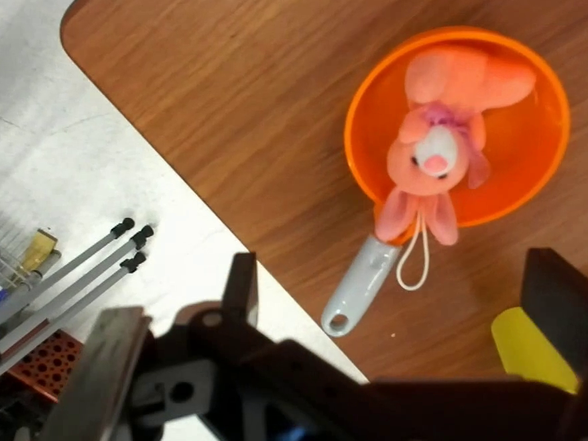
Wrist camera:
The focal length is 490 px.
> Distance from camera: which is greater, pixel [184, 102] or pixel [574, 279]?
Pixel [184, 102]
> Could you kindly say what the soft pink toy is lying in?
The soft pink toy is lying in the orange pan.
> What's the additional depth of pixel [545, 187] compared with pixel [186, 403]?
5.2 inches
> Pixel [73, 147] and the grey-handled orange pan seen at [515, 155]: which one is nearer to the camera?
The grey-handled orange pan seen at [515, 155]
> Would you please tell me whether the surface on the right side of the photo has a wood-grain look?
Yes, it has a brown wood-grain look.
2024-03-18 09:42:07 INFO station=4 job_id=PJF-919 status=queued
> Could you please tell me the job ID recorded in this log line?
PJF-919
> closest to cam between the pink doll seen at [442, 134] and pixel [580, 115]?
The pink doll seen at [442, 134]
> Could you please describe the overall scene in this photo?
A wooden surface holds an orange toy-like pan with a grey handle, and a pink plush animal lies inside it. Dark gripper parts reach in from the bottom and right edges, and a yellow object sits near the lower right. To the left is a pale surface with some grey rods and other hardware.
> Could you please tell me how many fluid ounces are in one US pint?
There are 16 US fluid ounces in one US pint.
